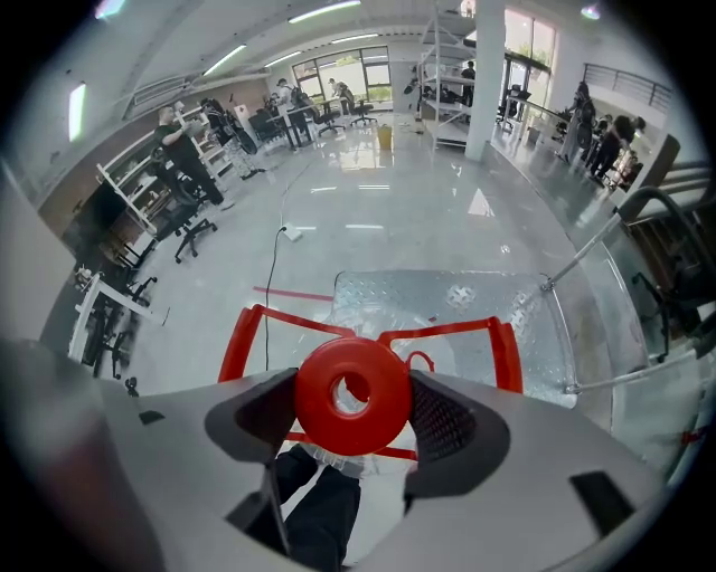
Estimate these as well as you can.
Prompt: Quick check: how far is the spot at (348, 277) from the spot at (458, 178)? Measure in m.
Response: 1.6

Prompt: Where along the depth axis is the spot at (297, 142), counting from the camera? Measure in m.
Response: 2.7

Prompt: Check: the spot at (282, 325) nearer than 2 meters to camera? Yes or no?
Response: Yes

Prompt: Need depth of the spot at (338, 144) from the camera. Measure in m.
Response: 2.3

